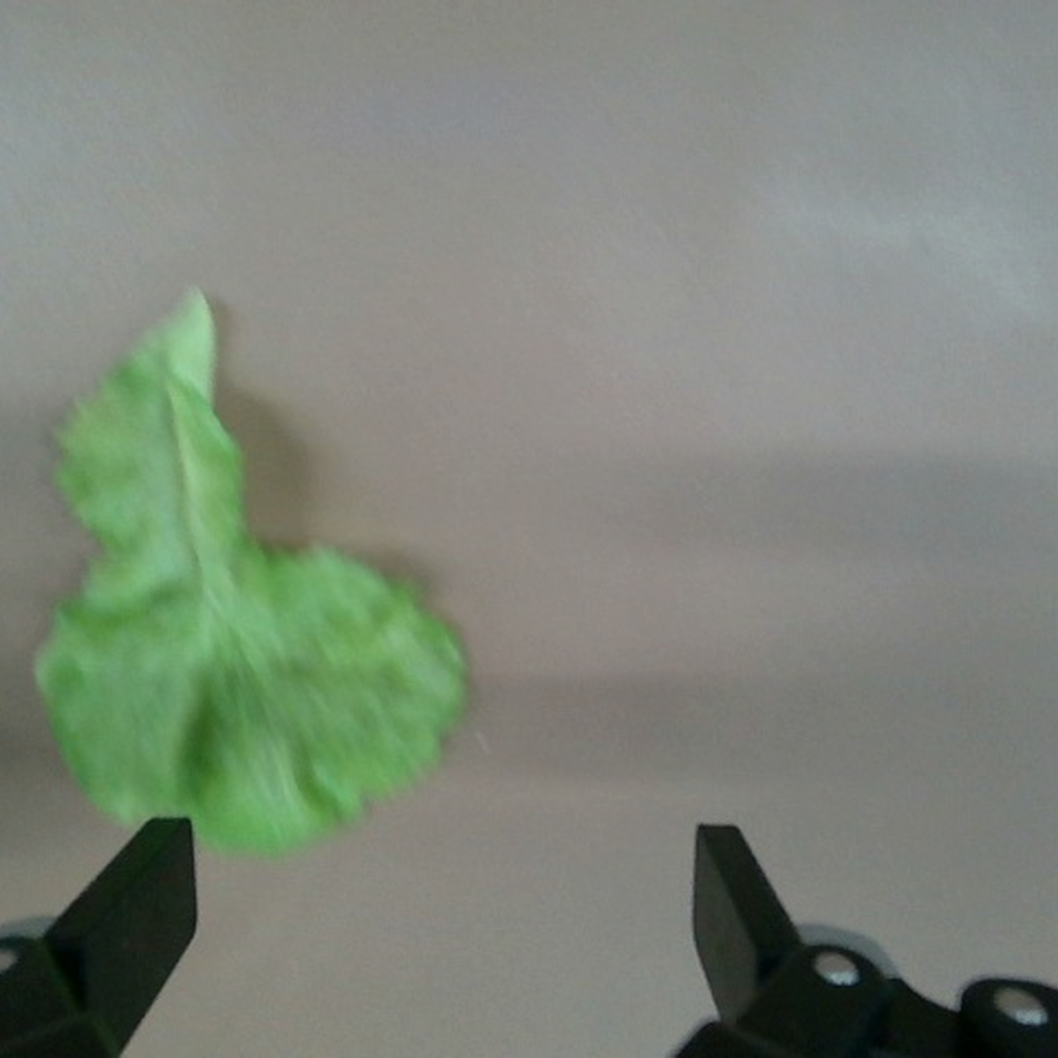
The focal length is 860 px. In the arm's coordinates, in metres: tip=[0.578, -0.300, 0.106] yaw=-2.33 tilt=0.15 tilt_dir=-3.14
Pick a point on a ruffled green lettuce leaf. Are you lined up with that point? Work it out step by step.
Ruffled green lettuce leaf: at (228, 640)
Spot straight below the gripper: (435, 650)
Error right in the picture ≈ -0.062 m
Error up in the picture ≈ 0.006 m
Picture right, in the arm's axes = (cos(yaw), sin(yaw)) = (cos(-2.33), sin(-2.33)) = (-0.688, -0.725)
Picture up, in the arm's axes = (-sin(yaw), cos(yaw)) = (0.725, -0.688)
Move = error right × picture right + error up × picture up = -0.062 × (-0.688, -0.725) + 0.006 × (0.725, -0.688) = (0.047, 0.041) m
New position = tip + move = (0.578, -0.300) + (0.047, 0.041) = (0.625, -0.259) m
Length of the move = √(0.047² + 0.041²) = 0.062 m
Lined up (within 0.02 m)? 0.062 ≥ 0.02, so no
